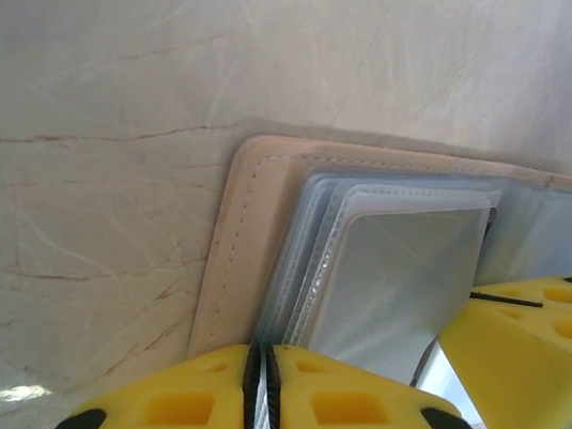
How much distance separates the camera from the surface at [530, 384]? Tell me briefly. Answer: About 9.8 cm.
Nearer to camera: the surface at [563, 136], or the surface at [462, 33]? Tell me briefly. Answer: The surface at [462, 33] is nearer.
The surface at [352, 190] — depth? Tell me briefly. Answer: Looks like 8.7 cm.
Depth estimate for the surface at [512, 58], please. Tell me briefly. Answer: I'd estimate 10.3 cm.
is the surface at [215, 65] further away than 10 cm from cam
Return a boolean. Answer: false
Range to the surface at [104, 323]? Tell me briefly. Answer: It's roughly 7.3 cm from the lens.
